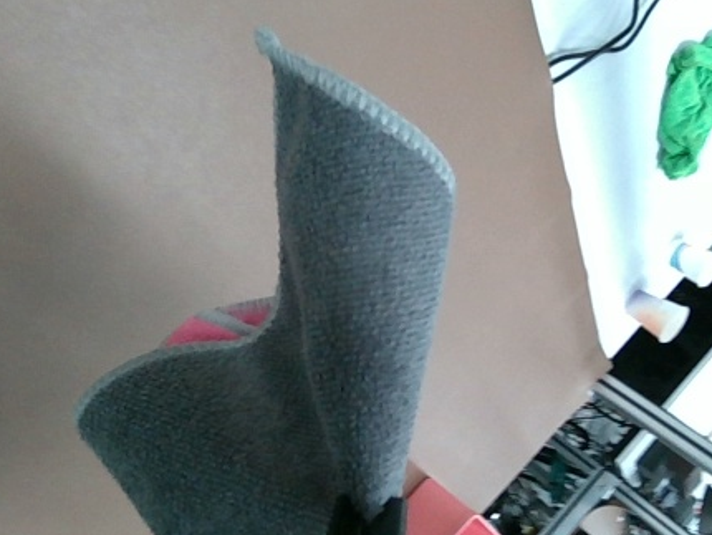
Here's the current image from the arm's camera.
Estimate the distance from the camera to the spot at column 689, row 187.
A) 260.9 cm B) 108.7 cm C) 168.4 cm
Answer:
B
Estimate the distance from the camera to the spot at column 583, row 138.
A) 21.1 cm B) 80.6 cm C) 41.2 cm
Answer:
B
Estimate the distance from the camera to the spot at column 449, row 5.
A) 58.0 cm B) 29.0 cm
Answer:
A
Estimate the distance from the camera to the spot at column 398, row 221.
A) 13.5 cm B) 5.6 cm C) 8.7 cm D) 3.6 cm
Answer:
A
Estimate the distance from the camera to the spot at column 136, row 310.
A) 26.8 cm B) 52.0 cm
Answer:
B
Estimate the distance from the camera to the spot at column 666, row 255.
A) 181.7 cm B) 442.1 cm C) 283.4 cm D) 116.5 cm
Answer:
D
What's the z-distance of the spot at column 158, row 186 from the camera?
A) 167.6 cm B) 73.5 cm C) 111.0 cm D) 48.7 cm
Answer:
D
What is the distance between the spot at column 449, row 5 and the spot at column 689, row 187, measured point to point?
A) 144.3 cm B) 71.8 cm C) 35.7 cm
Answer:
B
